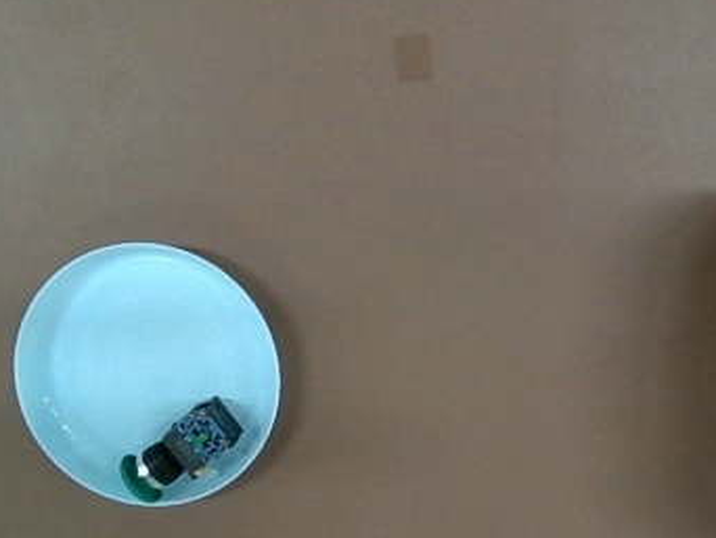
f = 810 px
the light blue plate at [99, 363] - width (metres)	0.19
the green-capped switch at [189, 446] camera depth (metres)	0.54
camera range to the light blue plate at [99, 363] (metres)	0.57
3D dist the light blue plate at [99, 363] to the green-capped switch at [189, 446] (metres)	0.09
